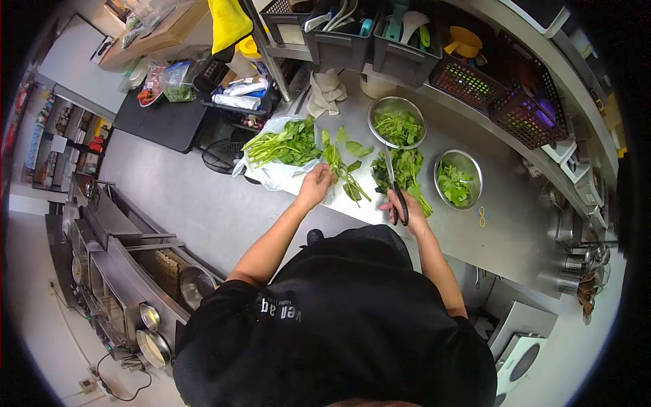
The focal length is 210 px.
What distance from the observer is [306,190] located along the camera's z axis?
46.8 centimetres

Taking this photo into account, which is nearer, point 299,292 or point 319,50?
point 299,292

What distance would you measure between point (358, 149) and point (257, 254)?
1.067ft

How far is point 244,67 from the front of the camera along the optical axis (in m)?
0.76

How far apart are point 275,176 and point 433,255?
0.50 metres

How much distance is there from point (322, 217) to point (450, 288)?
1118 mm

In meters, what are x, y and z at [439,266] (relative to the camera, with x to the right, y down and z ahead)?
(0.272, 0.132, 0.383)

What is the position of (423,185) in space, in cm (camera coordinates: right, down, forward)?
(35.8, -7.0, 62.3)

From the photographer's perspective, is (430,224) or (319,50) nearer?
(319,50)

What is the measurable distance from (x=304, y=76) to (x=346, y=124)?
270 millimetres

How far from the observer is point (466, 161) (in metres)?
0.57

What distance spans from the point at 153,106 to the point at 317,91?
41.08 inches

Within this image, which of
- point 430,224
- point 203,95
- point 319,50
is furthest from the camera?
point 203,95

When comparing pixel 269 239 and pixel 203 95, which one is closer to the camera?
pixel 269 239

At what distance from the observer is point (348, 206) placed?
25.17 inches

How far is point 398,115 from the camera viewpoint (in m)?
0.62

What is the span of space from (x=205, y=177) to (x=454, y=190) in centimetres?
180.5

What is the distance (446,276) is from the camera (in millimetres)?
370

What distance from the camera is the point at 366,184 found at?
634mm

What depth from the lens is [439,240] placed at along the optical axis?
0.61m

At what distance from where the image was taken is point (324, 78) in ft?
2.07

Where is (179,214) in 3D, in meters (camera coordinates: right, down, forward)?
(-1.296, 0.074, 1.683)

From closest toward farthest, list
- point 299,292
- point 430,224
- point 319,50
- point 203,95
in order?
point 299,292 → point 319,50 → point 430,224 → point 203,95
